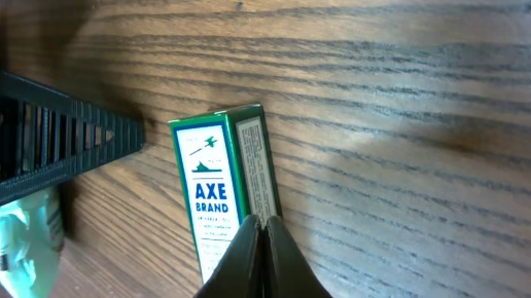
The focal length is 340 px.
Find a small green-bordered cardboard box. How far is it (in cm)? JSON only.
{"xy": [219, 138], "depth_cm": 12.8}
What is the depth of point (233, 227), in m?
0.131
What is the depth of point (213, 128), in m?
0.129
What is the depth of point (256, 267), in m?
0.069
